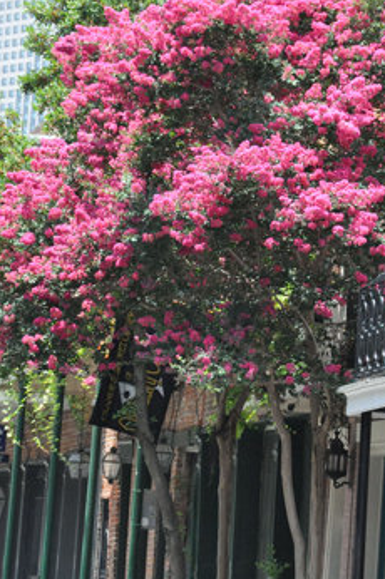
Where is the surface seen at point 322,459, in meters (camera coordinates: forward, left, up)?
(18.54, -1.23, -1.62)

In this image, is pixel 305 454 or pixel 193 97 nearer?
pixel 193 97

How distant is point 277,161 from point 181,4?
1792 millimetres

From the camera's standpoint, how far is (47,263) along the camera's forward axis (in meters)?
19.7

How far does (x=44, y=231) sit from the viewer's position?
20327mm

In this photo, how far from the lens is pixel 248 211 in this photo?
17.8m

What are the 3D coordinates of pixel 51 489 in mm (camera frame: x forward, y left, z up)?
(29316, 2127, -3008)

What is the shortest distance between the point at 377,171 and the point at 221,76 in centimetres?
180

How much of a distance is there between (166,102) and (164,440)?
12208mm

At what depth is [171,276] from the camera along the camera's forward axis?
730 inches

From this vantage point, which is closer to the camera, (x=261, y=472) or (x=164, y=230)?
(x=164, y=230)

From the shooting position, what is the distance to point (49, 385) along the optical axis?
28.7 metres

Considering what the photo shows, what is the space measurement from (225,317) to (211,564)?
1061 cm

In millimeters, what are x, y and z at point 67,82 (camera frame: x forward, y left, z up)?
(20337, 1296, 2149)

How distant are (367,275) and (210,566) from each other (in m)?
10.8

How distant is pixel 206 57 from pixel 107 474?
9971mm

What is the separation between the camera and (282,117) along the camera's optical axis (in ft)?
59.8

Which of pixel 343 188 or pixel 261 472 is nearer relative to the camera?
pixel 343 188

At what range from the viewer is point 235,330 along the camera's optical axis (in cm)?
1798

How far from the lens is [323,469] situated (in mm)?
18519

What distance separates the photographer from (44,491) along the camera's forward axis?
40096 mm
